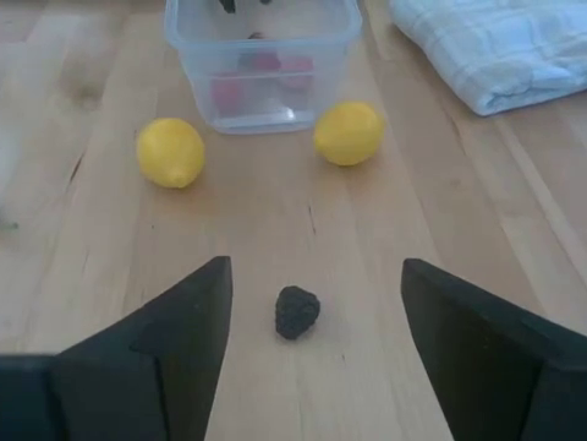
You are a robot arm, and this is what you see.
depth at the tupperware = 24.0cm.
pre-approach gripper alignment for the dark berry = 0.0cm to the left and 6.2cm down.
the cloth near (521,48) lateral side relative to the gripper = Right.
the tupperware alignment move from the tool axis = 2.0cm to the left and 6.4cm up.
